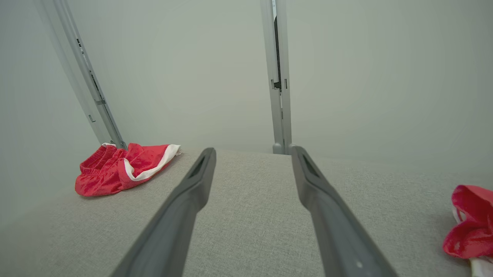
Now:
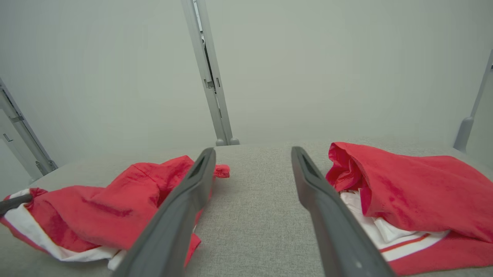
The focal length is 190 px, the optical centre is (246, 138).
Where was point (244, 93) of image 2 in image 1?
[313, 97]
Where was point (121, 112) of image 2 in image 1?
[186, 105]
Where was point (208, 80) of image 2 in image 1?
[275, 80]
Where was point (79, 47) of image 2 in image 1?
[157, 42]
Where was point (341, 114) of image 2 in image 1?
[434, 134]
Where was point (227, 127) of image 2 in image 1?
[288, 132]
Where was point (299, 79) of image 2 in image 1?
[385, 86]
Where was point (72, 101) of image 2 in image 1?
[145, 91]
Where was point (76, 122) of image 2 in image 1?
[147, 110]
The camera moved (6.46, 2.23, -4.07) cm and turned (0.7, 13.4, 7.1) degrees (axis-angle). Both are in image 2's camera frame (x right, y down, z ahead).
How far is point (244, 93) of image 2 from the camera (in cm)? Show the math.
In image 1: (313, 97)
Lens distortion: small
Corrected for the turn = (313, 97) rotated by (-0.7, -13.4, -7.1) degrees = (261, 96)
Parallax in x = 261 − 244 = 17 px
Pixels from centre = 261 − 246 = 15 px
Depth = (focal length × move right − pixels from centre × move ahead) / parallax = (190 × 6.46 − 15 × (-4.07)) / 17 = (1227.4 − (-61.05)) / 17 = 1288.45 / 17 = 75.8 cm
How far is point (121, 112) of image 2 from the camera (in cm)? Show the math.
In image 1: (186, 105)
Lens distortion: small
Corrected for the turn = (186, 105) rotated by (-0.7, -13.4, -7.1) degrees = (128, 115)
Parallax in x = 128 − 121 = 7 px, too small to triangulate
Depth ≈ 86.3 cm
